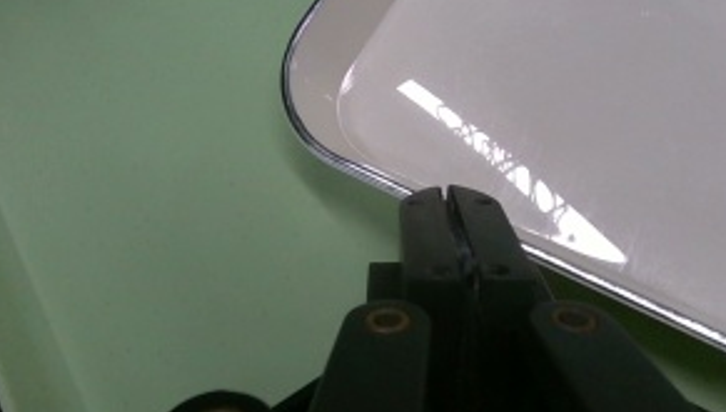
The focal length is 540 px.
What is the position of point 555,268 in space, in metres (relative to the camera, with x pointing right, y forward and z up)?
(0.035, 0.097, -0.011)

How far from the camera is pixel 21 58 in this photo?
0.19m

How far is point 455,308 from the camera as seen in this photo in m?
0.07

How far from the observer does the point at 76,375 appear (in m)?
0.14

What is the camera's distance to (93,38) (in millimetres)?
187

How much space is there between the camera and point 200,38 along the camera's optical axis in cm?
17.4

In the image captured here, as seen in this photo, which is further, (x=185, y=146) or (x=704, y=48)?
(x=185, y=146)

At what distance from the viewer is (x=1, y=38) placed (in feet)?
0.65

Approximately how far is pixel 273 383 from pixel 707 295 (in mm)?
95

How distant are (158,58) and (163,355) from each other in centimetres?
9.3

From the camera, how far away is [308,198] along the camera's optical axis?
0.14 metres

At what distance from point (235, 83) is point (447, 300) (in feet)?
0.37

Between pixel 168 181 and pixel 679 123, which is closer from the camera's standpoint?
pixel 679 123

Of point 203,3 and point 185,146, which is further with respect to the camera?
point 203,3

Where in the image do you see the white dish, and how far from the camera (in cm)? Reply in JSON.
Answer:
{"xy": [669, 91], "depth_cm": 12.4}

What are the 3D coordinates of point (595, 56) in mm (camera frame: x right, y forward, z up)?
(59, 133, 38)

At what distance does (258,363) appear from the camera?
0.13 meters
